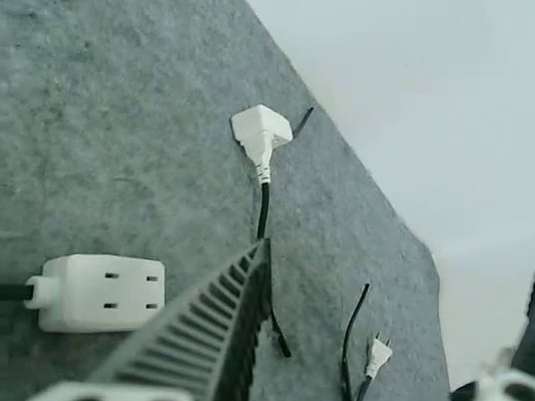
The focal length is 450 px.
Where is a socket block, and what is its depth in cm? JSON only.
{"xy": [101, 292], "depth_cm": 17.8}
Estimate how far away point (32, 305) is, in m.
0.16
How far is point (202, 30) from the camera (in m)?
0.35
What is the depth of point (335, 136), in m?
0.56
